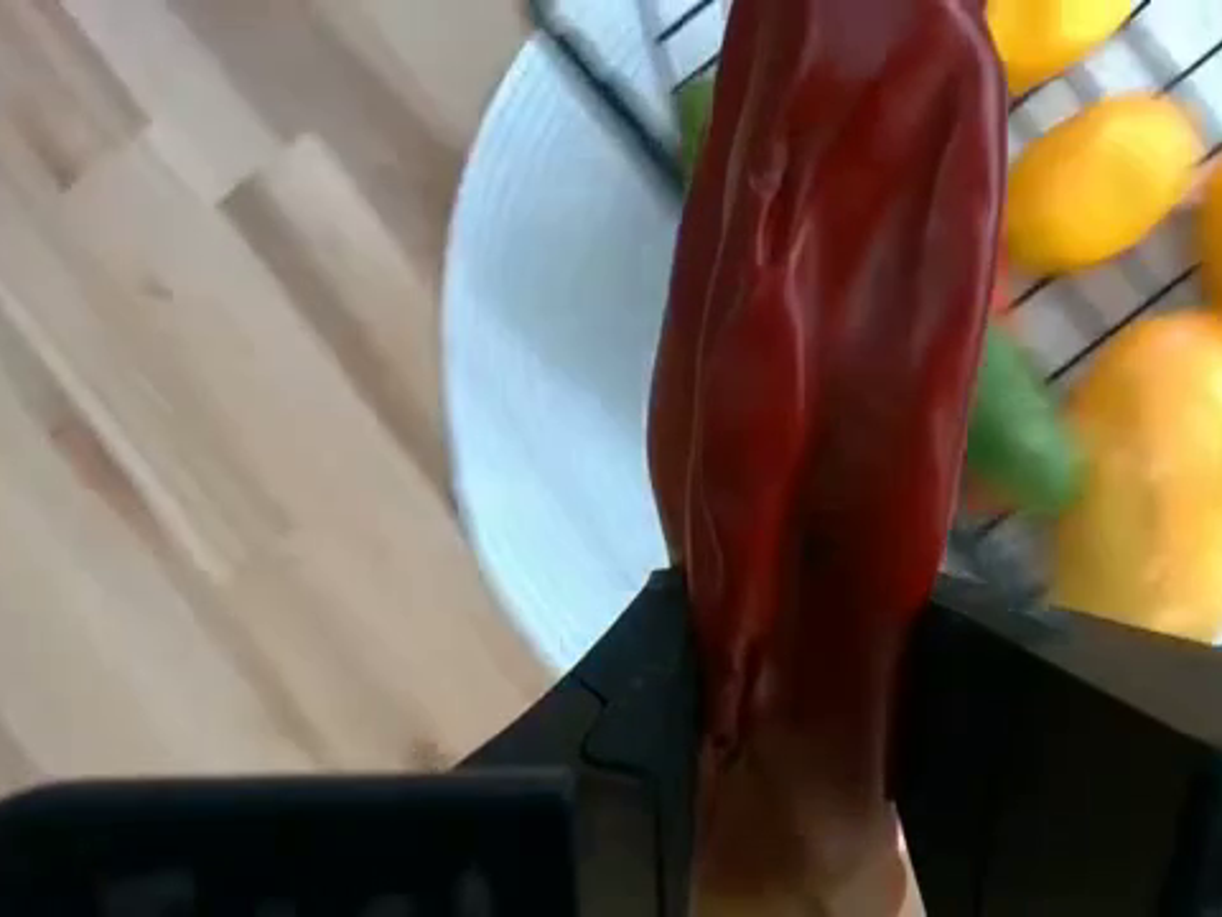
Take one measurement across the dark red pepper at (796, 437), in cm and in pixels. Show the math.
Real size ~ 3.4 cm
Edges: (653, 412), (958, 467)
Size in the image = sqrt((958 - 653)**2 + (467 - 412)**2) = 310 px
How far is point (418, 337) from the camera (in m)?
0.31
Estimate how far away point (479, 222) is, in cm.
31.2
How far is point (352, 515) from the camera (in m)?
0.31
